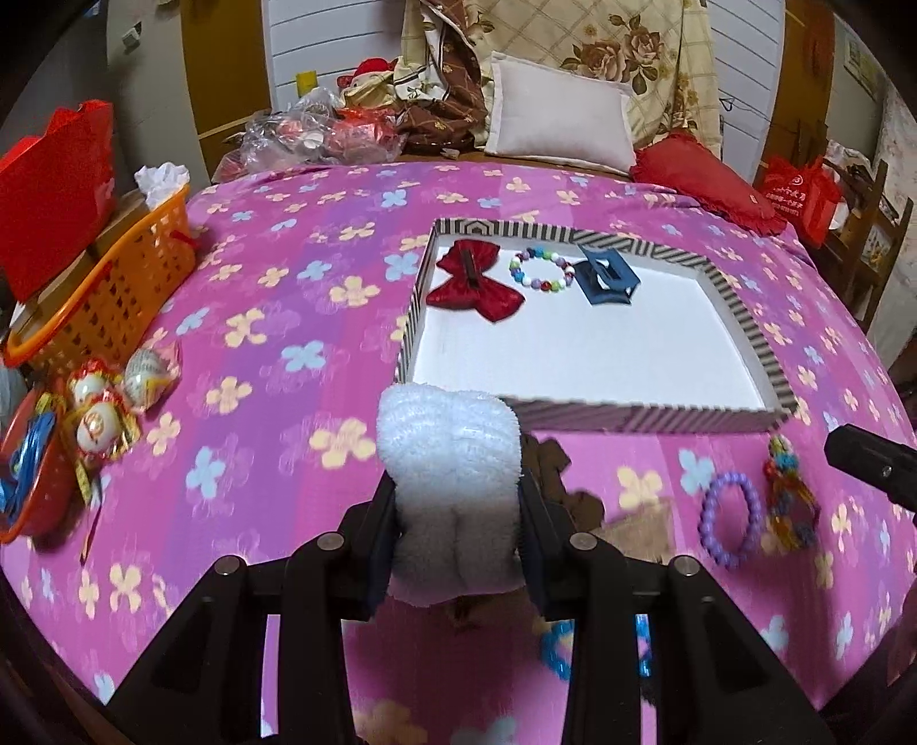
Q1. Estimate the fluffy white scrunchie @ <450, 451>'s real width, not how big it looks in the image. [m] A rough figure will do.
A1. 0.04 m wide.

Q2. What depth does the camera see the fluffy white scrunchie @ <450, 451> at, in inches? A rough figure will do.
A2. The fluffy white scrunchie @ <450, 451> sits about 4 in away.

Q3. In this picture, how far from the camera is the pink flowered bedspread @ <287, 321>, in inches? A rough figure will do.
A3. Roughly 11 in.

